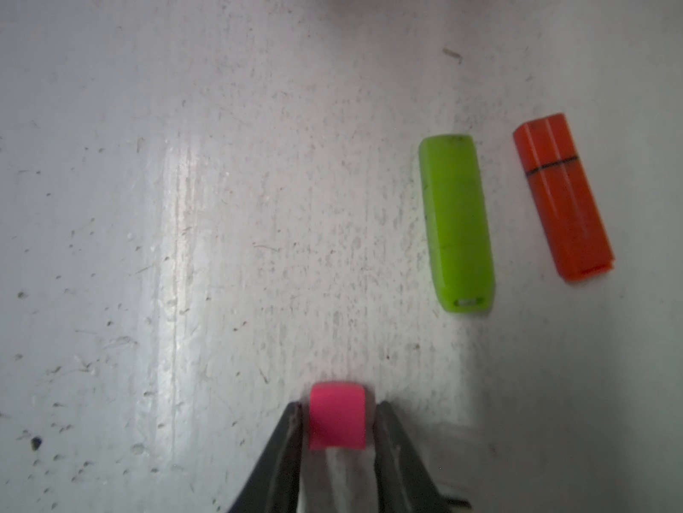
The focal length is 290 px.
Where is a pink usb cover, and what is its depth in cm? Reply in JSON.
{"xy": [337, 428], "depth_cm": 9.0}
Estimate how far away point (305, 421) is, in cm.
9.6
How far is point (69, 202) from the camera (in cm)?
10.2
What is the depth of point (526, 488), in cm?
9.6
